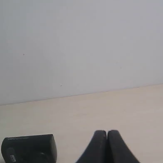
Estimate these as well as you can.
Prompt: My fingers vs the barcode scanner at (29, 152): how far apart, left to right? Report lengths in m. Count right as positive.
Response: -0.141

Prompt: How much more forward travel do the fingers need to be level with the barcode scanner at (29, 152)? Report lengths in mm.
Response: 224

